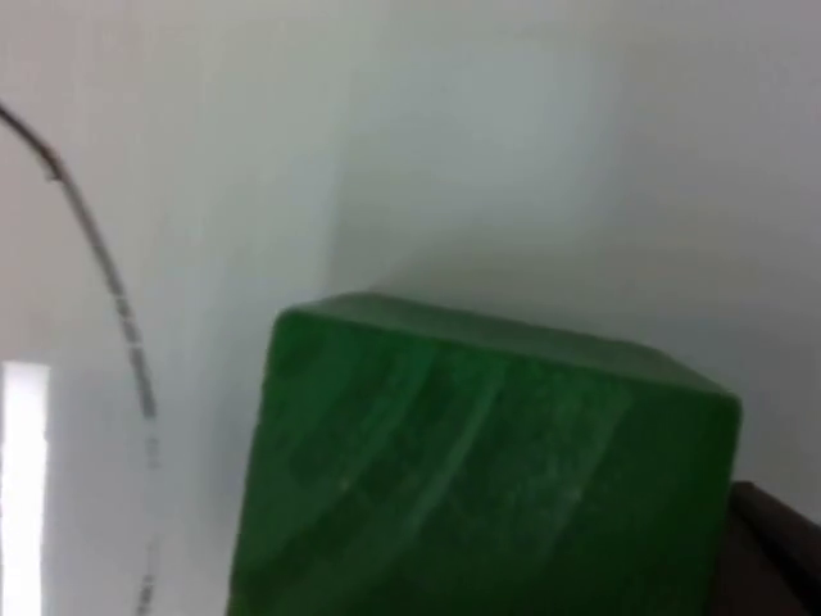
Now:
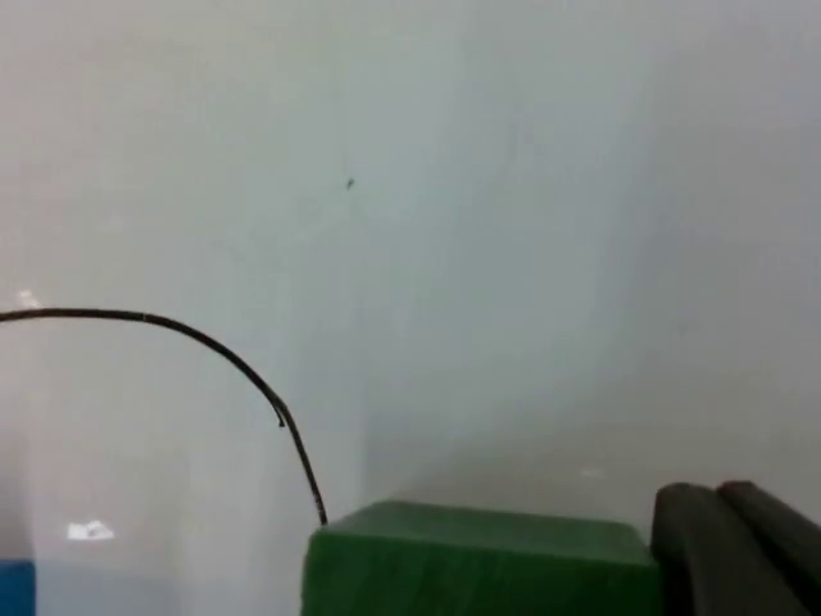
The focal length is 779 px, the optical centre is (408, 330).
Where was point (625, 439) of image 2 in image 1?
[456, 177]
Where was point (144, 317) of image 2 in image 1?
out of view
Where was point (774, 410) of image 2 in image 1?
[624, 132]
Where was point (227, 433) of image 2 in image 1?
out of view
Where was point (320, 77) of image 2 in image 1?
out of view
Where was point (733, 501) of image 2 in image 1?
on the gripper
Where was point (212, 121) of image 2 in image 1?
out of view
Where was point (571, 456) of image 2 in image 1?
[395, 200]
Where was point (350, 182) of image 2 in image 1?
out of view
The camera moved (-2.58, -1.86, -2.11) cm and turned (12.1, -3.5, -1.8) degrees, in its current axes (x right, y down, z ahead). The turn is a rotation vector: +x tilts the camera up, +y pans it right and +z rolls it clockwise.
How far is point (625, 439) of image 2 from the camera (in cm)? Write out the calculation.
In image 1: (456, 177)
Lens distortion: small
Corrected for the turn = (456, 177) rotated by (-12.1, 3.5, 1.8) degrees = (505, 345)
Disparity in x = 505 - 625 = -120 px
Pixels from centre = 505 - 408 = 97 px
Depth = (focal length × move right - pixels from centre × move ahead) / disparity = (779 × (-2.58) - 97 × (-2.11)) / (-120) = (-2009.82 - (-204.67)) / (-120) = -1805.15 / (-120) = 15.0 cm
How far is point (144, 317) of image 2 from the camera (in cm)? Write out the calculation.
In image 1: out of view, so can't triangulate
Depth ≈ 17.4 cm
